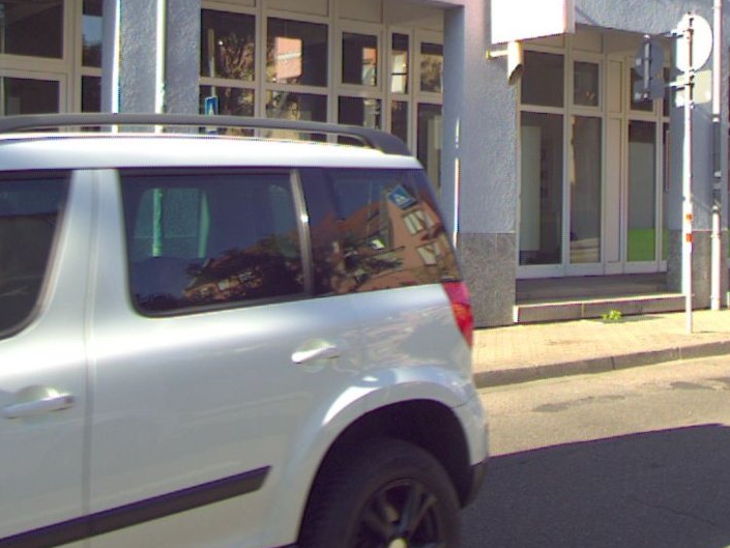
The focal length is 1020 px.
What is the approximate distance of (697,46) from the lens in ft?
36.3

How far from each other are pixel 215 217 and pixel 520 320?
1.35 m

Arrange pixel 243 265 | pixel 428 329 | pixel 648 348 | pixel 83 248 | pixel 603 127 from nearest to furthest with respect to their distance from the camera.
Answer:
pixel 83 248 < pixel 243 265 < pixel 428 329 < pixel 648 348 < pixel 603 127

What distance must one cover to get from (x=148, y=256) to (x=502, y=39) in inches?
331

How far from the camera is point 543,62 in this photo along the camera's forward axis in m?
15.4

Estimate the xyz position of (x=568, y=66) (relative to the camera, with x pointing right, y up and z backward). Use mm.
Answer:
(2980, 2949, -15023)

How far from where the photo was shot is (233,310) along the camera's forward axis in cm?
303

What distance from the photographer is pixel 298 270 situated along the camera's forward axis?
313 centimetres

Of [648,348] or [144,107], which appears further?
[648,348]

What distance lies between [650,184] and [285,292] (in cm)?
1319

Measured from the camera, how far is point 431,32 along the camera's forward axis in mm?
12646

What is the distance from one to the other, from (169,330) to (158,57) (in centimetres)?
615

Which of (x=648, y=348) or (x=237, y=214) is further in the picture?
(x=648, y=348)

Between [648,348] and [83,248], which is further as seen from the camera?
[648,348]

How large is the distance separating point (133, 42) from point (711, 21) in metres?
8.23

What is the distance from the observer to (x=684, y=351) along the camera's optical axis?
1043 centimetres

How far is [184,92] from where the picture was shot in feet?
29.1

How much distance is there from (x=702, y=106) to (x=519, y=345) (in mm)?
10687

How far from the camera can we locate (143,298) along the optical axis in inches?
125

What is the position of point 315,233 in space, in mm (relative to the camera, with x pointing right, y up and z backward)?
(-167, 131, -3354)

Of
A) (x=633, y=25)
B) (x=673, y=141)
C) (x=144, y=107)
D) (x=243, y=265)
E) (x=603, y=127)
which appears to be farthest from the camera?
(x=603, y=127)

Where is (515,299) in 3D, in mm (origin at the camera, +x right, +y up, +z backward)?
(559, -88, -3910)

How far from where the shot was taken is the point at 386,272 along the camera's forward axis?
3.55m
